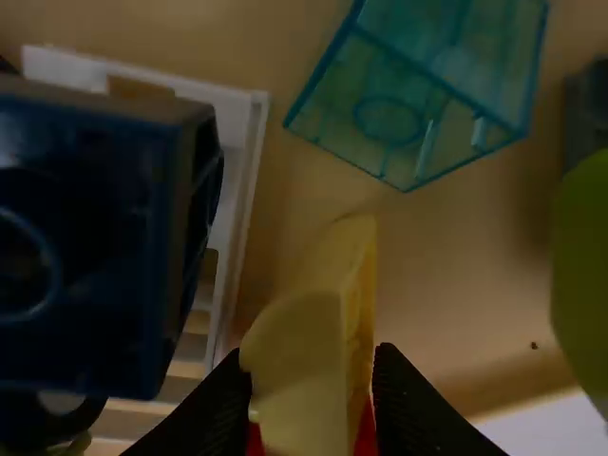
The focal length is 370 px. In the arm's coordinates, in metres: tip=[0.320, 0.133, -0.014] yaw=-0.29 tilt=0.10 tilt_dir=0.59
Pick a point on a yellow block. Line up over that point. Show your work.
Yellow block: pixel (304, 365)
Where the gripper would land: (314, 366)
Error right in the picture ≈ -0.003 m
Error up in the picture ≈ 0.019 m
Picture right, in the arm's axes = (cos(yaw), sin(yaw)) = (cos(-0.29), sin(-0.29)) = (0.958, -0.286)
Picture up, in the arm's axes = (-sin(yaw), cos(yaw)) = (0.286, 0.958)
Move = error right × picture right + error up × picture up = -0.003 × (0.958, -0.286) + 0.019 × (0.286, 0.958) = (0.003, 0.019) m
New position = tip + move = (0.320, 0.133) + (0.003, 0.019) = (0.323, 0.152) m
Length of the move = √(0.003² + 0.019²) = 0.019 m
Already lined up (within 0.02 m)? 0.019 < 0.02, so yes
